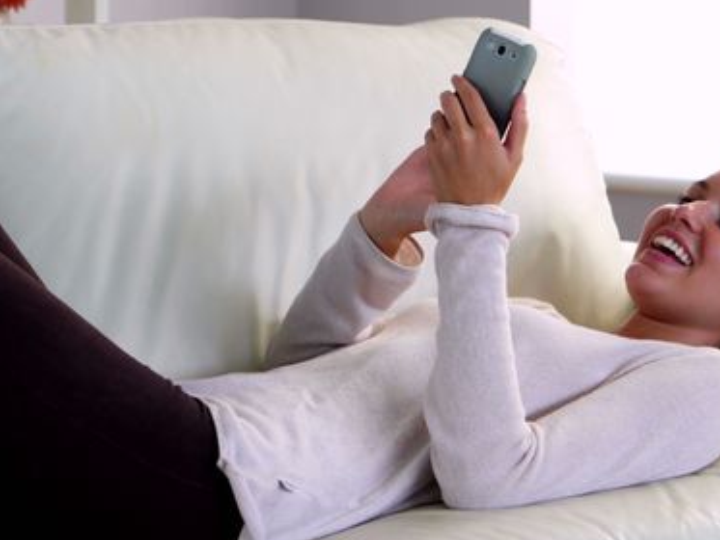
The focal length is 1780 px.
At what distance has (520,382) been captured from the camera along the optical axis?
1803mm

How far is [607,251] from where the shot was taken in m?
2.27

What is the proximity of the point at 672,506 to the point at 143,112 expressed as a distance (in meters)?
0.73

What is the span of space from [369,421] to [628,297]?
2.03ft

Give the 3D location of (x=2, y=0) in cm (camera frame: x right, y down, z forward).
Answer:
(-76, -57, 376)

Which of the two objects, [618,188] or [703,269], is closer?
[703,269]

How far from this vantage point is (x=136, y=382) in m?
1.60

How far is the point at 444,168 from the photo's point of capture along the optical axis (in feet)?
5.52

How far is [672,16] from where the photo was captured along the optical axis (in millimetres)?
3968

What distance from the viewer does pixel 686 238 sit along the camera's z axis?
1.99 metres

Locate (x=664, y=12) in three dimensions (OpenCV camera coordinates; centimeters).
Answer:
(68, -58, 399)

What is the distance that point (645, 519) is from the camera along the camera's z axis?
1.69 m

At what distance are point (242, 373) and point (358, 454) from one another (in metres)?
0.25

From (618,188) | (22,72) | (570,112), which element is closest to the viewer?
(22,72)

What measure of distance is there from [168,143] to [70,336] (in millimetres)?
475

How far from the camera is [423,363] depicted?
1.83 metres

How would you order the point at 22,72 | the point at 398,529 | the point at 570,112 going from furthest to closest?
1. the point at 570,112
2. the point at 22,72
3. the point at 398,529

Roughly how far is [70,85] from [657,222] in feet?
2.25

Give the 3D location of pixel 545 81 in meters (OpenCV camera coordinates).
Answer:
(0.24, -0.25, 2.34)

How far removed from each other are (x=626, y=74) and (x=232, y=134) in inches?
87.6

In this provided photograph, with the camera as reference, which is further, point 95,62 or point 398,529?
point 95,62

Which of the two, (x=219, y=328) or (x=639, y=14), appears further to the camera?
(x=639, y=14)

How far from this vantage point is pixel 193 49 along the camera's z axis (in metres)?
2.08
